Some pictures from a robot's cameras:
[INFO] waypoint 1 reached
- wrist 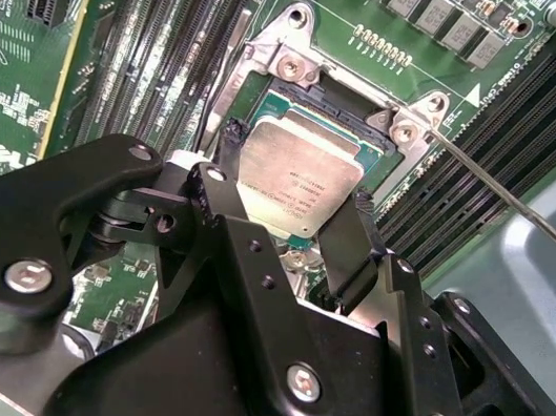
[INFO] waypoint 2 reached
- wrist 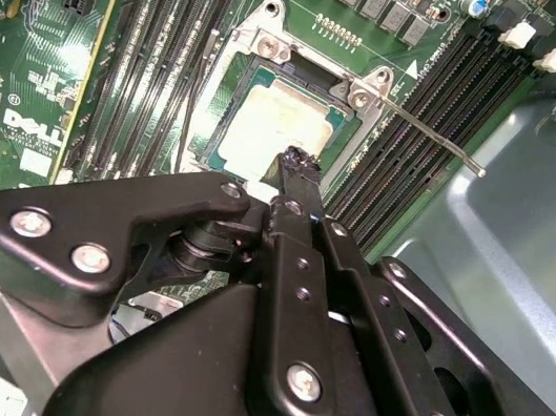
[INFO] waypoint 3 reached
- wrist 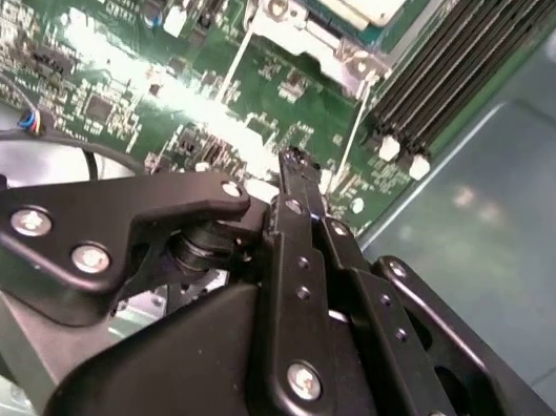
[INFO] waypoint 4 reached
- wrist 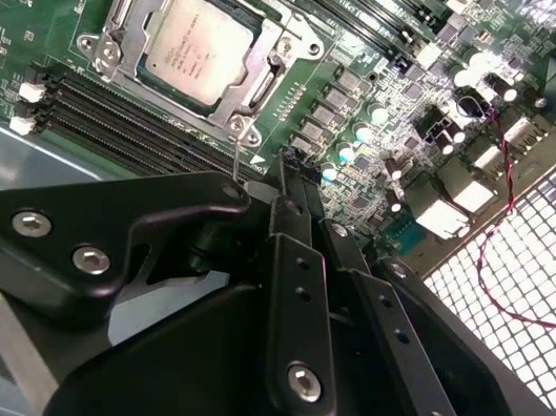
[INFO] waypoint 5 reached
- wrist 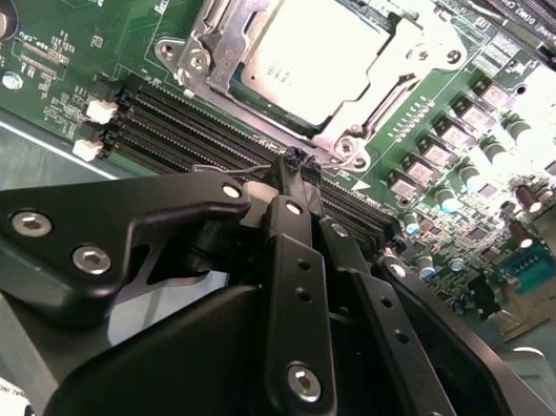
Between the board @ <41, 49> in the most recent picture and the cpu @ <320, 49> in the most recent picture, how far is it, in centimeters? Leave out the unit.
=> 11.1
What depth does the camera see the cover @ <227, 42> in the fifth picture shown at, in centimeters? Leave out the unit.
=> 15.1
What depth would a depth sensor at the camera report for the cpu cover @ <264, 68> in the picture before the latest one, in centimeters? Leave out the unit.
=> 19.5
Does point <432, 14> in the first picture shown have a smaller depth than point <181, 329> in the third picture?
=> No.
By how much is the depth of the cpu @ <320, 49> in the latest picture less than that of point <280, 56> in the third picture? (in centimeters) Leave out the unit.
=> 4.2
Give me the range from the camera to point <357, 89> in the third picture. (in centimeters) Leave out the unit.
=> 19.0
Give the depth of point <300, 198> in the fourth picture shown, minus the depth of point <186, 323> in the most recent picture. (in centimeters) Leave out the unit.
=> 6.1
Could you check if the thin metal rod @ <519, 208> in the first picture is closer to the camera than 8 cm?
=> No.
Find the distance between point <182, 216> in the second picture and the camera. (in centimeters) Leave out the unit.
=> 9.6
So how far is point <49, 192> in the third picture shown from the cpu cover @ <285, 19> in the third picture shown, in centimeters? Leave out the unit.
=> 13.7
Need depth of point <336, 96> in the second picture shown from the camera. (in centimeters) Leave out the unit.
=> 18.4
